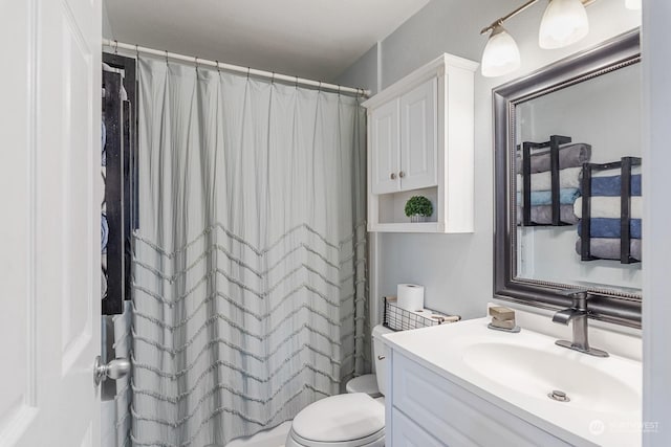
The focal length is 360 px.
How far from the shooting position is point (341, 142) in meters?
2.24

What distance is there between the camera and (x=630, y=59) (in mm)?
1037

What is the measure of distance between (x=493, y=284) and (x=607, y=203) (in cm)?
52

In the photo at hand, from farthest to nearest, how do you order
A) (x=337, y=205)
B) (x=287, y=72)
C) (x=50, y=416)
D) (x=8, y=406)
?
(x=287, y=72) > (x=337, y=205) > (x=50, y=416) > (x=8, y=406)

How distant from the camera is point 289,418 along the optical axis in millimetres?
2061

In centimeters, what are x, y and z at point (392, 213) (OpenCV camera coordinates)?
(35, -6, 216)

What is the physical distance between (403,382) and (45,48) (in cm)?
119

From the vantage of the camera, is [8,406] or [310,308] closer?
[8,406]

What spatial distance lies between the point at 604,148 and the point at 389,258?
1279 millimetres

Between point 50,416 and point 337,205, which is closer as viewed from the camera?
point 50,416

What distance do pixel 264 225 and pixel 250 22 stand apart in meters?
1.18

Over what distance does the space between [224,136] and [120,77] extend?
877 mm

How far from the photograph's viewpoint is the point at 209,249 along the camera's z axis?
6.29 feet

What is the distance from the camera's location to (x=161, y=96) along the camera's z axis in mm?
1803

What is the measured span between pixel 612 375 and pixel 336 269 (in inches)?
57.5

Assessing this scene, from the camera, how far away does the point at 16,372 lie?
42 centimetres

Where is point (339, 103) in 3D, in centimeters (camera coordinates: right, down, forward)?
(2, -76, 223)

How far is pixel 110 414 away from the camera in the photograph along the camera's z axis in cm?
164

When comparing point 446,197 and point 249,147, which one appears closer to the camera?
point 446,197

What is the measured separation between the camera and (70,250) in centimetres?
63

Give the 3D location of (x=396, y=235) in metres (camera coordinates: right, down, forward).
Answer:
(0.37, 0.07, 2.12)

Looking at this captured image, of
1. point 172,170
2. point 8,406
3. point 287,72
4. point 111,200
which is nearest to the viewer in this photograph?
point 8,406

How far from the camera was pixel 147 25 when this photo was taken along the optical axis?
2.11m
